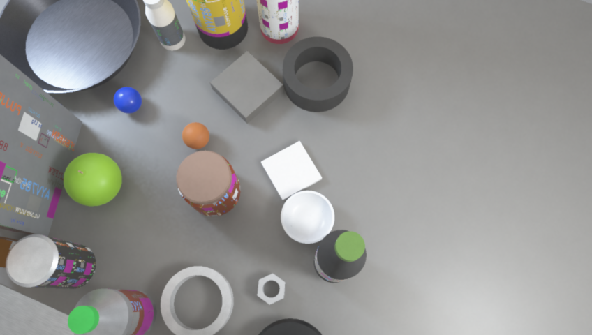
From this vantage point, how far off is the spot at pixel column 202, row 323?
67 centimetres
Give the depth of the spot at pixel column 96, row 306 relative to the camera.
54 centimetres
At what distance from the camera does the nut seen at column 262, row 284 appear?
66 centimetres
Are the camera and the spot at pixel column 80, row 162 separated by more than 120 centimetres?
no
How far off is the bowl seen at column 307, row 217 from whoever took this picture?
71 centimetres
